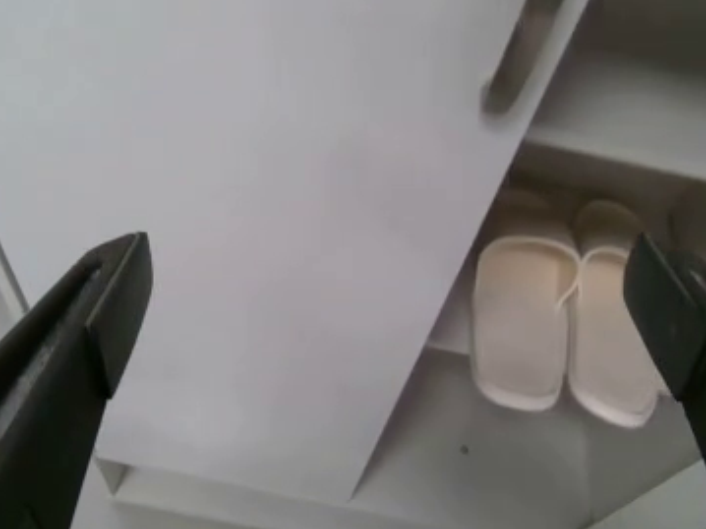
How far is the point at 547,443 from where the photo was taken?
1.955 feet

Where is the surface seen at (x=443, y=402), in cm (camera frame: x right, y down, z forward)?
(8.6, 13.1, 60.7)

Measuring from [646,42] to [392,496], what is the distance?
399mm

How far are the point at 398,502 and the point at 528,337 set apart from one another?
0.704 ft

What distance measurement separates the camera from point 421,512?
0.547m

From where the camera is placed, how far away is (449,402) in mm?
608

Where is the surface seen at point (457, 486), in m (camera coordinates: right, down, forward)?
(0.092, 0.197, 0.563)

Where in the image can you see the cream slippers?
[563,325]

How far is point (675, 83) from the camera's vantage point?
0.337 metres

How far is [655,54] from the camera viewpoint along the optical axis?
34.8 cm

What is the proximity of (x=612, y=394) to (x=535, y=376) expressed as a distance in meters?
0.050

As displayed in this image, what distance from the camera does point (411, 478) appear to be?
0.563 m

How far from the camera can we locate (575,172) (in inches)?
21.05

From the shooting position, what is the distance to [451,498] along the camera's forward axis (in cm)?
55.6
